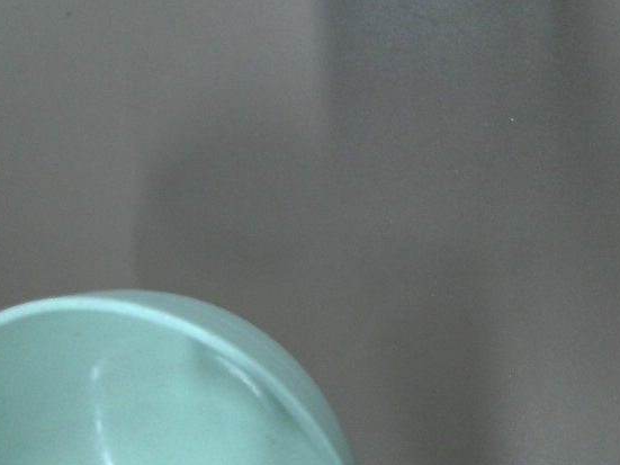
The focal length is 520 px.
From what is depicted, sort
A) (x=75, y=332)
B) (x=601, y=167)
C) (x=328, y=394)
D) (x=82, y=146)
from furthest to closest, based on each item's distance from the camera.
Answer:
(x=82, y=146)
(x=328, y=394)
(x=601, y=167)
(x=75, y=332)

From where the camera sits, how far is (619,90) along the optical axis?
0.26 metres

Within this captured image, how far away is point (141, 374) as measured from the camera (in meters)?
0.20

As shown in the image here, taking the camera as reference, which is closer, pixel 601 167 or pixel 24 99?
pixel 601 167

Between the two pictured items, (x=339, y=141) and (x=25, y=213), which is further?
(x=25, y=213)

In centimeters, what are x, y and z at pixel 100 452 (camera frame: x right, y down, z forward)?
(-8.2, 8.6, 20.4)

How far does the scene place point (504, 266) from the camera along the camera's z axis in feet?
0.88

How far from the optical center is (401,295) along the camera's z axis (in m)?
0.28

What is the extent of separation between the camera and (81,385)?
0.658 ft

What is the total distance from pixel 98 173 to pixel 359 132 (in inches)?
6.20

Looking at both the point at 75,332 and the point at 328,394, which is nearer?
the point at 75,332

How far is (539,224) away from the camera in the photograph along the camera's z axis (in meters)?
0.26

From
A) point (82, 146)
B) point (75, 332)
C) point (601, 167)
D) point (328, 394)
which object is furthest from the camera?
point (82, 146)

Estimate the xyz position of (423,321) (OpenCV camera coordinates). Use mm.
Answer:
(60, 47, 275)

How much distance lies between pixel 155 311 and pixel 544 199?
0.643 ft

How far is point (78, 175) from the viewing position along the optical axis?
1.029 ft

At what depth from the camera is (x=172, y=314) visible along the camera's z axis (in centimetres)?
18.3

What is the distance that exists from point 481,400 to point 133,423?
172 millimetres

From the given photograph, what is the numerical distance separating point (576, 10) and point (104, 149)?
0.27 metres

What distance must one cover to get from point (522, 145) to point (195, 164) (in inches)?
7.00

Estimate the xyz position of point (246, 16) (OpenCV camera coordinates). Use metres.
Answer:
(-0.035, -0.122, 0.292)

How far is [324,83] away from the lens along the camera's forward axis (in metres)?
0.28

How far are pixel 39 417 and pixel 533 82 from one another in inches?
10.58
